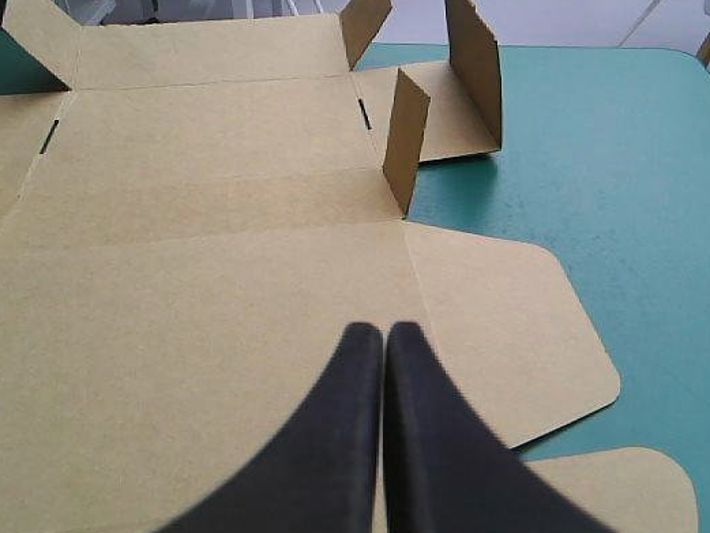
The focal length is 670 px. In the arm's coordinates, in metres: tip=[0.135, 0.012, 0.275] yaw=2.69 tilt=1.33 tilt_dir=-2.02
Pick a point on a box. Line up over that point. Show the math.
Box: at (213, 198)
Spot straight below the gripper: below the picture
Offset right in the picture ≈ -0.124 m
Offset up in the picture ≈ 0.339 m
Picture right, in the arm's axes = (cos(yaw), sin(yaw)) = (cos(2.69), sin(2.69)) = (-0.900, 0.436)
Picture up, in the arm's axes = (-sin(yaw), cos(yaw)) = (-0.436, -0.900)
Move = offset right · picture right + offset up · picture up = -0.124 · (-0.900, 0.436) + 0.339 · (-0.436, -0.900) = (-0.036, -0.359) m
Target = tip + move = (0.135, 0.012) + (-0.036, -0.359) = (0.099, -0.347) m
Distance to move = √((-0.036)² + (-0.359)²) = 0.361 m
Lined up before the move (within 0.02 m)? 0.361 ≥ 0.02, so no
